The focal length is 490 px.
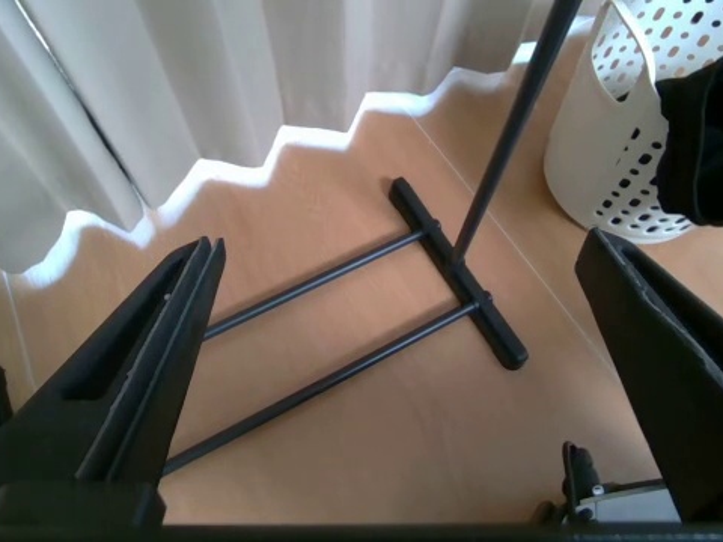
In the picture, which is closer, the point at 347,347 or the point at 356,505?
the point at 356,505

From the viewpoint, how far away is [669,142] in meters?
0.602

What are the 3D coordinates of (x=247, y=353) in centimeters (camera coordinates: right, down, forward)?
(-18.3, 13.2, 79.2)

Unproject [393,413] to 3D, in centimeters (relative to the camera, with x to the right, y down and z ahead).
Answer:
(5.0, 21.9, 75.6)

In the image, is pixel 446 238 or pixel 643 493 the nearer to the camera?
pixel 643 493

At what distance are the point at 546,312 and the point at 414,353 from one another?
0.795 ft

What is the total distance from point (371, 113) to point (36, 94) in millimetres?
622

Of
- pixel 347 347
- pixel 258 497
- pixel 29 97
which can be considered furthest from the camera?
pixel 347 347

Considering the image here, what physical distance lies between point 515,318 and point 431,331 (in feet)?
0.503

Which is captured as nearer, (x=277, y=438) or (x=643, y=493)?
(x=643, y=493)

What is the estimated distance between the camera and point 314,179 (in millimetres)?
960

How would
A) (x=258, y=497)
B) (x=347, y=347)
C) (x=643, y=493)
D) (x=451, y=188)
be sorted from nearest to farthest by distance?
(x=643, y=493) → (x=258, y=497) → (x=347, y=347) → (x=451, y=188)

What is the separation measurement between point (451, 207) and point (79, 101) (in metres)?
0.626

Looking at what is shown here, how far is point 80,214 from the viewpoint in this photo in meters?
0.871

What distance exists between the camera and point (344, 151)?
99.4 centimetres

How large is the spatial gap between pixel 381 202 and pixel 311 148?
191 mm

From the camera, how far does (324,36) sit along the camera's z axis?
789 millimetres

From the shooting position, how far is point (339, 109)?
930 millimetres

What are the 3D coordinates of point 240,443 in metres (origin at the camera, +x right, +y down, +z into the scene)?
(-0.180, 0.256, 0.728)

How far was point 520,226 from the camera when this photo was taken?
0.924 metres

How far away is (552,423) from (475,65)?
751 mm

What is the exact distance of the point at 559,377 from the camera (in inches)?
31.15

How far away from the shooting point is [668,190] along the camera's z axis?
1.978 feet
